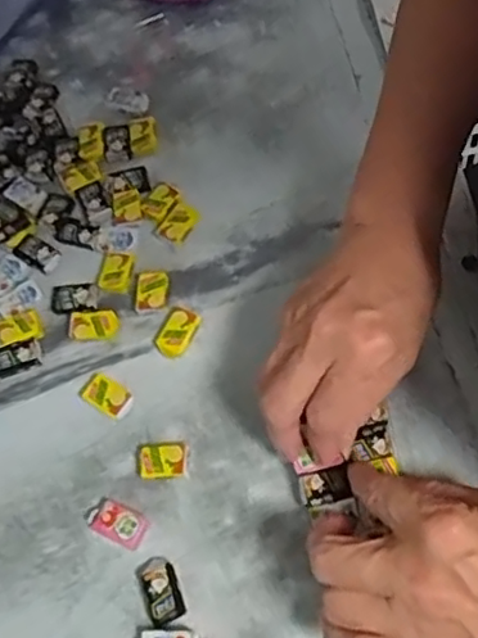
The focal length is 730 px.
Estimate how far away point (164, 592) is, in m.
0.365
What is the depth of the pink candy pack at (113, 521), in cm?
38.6
